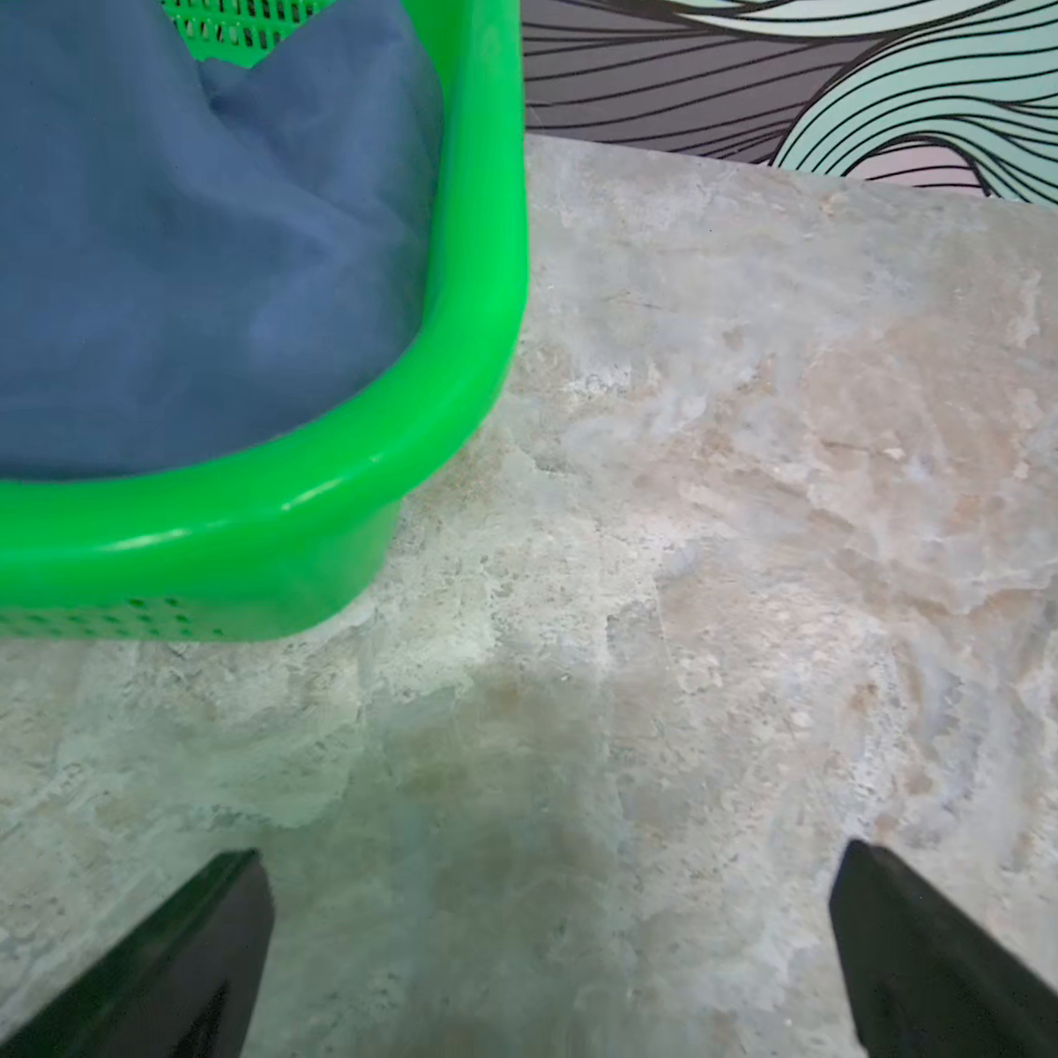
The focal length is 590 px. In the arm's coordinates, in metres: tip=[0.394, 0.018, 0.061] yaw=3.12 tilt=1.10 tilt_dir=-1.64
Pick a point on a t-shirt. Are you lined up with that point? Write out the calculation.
T-shirt: pixel (79, 276)
Where the gripper would land if lowered straight down: (529, 911)
Offset right in the picture ~ -0.127 m
Offset up in the picture ~ 0.132 m
Picture right, in the arm's axes = (cos(yaw), sin(yaw)) = (cos(3.12), sin(3.12)) = (-1.000, 0.022)
Picture up, in the arm's axes = (-sin(yaw), cos(yaw)) = (-0.022, -1.000)
Move = offset right * picture right + offset up * picture up = -0.127 * (-1.000, 0.022) + 0.132 * (-0.022, -1.000) = (0.124, -0.135) m
New position = tip + move = (0.394, 0.018) + (0.124, -0.135) = (0.518, -0.117) m
Distance to move = sqrt(0.124**2 + (-0.135)**2) = 0.183 m
Lined up (within 0.02 m)? 0.183 >= 0.02, so no
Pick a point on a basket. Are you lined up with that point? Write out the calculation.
Basket: pixel (171, 536)
Where the gripper would land if lowered straight down: (529, 911)
Offset right in the picture ~ -0.052 m
Offset up in the picture ~ 0.029 m
Picture right, in the arm's axes = (cos(yaw), sin(yaw)) = (cos(3.12), sin(3.12)) = (-1.000, 0.022)
Picture up, in the arm's axes = (-sin(yaw), cos(yaw)) = (-0.022, -1.000)
Move = offset right * picture right + offset up * picture up = -0.052 * (-1.000, 0.022) + 0.029 * (-0.022, -1.000) = (0.051, -0.030) m
New position = tip + move = (0.394, 0.018) + (0.051, -0.030) = (0.445, -0.012) m
Distance to move = sqrt(0.051**2 + (-0.030)**2) = 0.059 m
Lined up (within 0.02 m)? 0.059 >= 0.02, so no
